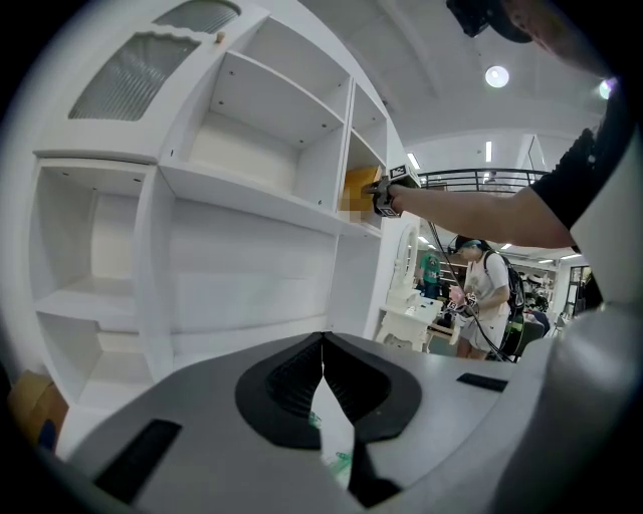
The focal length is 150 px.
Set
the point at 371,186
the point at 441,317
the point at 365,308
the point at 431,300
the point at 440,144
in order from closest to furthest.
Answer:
the point at 371,186
the point at 365,308
the point at 441,317
the point at 431,300
the point at 440,144

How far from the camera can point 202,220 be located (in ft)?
1.30

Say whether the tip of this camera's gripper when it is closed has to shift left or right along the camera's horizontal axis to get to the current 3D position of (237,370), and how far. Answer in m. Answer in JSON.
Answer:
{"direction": "left", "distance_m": 0.044}

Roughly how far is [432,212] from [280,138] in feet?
1.94

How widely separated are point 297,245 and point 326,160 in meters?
0.35

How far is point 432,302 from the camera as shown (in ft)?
4.88

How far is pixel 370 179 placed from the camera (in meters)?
0.55

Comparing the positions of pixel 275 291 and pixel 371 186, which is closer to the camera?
pixel 371 186

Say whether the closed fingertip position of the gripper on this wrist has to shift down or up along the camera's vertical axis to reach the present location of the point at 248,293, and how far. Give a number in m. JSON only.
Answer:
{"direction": "down", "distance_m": 0.078}

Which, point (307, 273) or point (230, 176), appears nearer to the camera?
point (230, 176)

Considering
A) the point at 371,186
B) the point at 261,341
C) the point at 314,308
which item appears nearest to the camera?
the point at 371,186

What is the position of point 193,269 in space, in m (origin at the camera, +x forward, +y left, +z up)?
(0.395, 0.396, -0.036)

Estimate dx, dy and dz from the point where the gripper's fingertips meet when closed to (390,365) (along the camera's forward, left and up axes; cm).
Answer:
(-5.5, -2.3, 0.6)

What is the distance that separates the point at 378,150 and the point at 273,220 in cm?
59.9

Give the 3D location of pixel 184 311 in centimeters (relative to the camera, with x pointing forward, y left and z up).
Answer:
(37.8, 43.7, -17.3)

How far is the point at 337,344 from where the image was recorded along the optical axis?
0.09 m

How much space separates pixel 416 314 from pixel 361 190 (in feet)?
3.85

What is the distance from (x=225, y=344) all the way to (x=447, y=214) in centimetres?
79.1

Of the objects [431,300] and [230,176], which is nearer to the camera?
[230,176]

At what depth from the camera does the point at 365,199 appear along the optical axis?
0.54m

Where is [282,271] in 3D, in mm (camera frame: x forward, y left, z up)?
(609, 152, -55)

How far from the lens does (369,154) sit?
528 mm

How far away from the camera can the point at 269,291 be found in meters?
0.58

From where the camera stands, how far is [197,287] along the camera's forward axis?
40.6cm

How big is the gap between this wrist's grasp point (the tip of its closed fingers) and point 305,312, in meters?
0.64

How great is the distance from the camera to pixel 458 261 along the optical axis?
4.95 m

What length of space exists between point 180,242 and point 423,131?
221.25 inches
